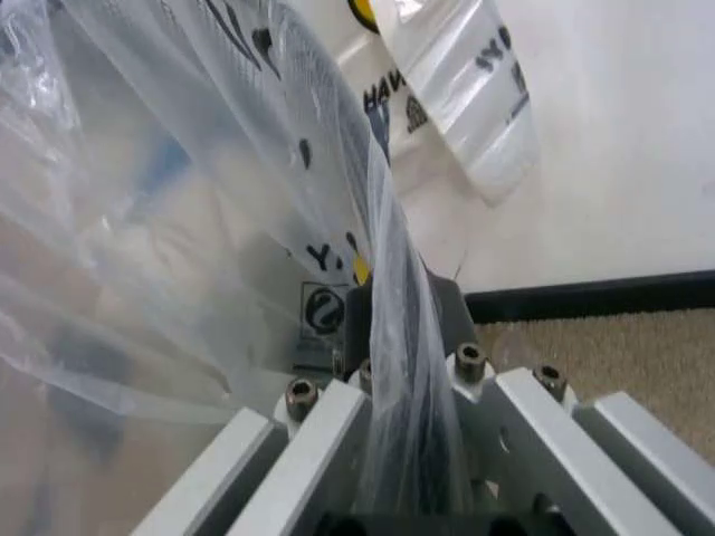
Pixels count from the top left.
The spot at [706, 375] lies at roughly 17.7 inches from the camera.
The distance from the camera to the spot at [622, 217] is 17.8 inches.
The distance between the lens and the spot at [426, 155] is 17.7 inches.
From the lens, the spot at [711, 439] is about 16.3 inches away.
From where the picture was taken, the spot at [581, 64] is about 14.6 inches away.
